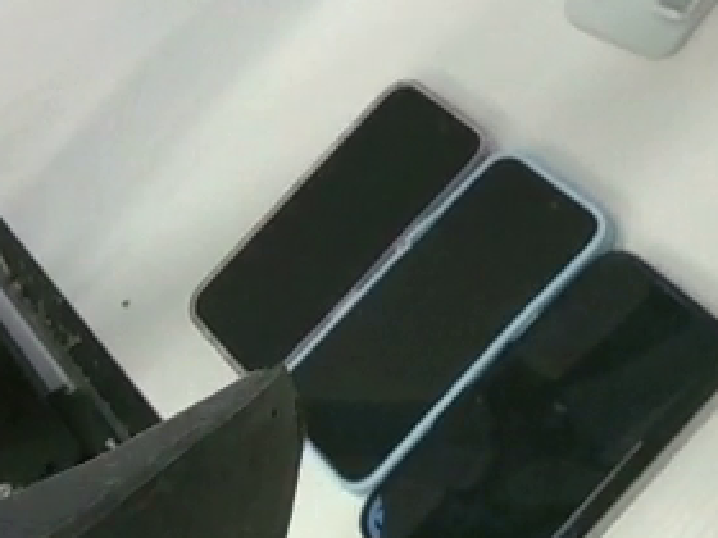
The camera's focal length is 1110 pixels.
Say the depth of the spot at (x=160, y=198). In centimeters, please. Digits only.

59.7

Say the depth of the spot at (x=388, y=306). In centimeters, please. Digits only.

47.6

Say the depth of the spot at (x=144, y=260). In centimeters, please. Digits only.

58.0

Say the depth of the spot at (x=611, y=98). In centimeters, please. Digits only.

47.9

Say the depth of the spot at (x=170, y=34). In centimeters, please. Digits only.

65.9

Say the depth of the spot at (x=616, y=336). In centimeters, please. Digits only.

41.3

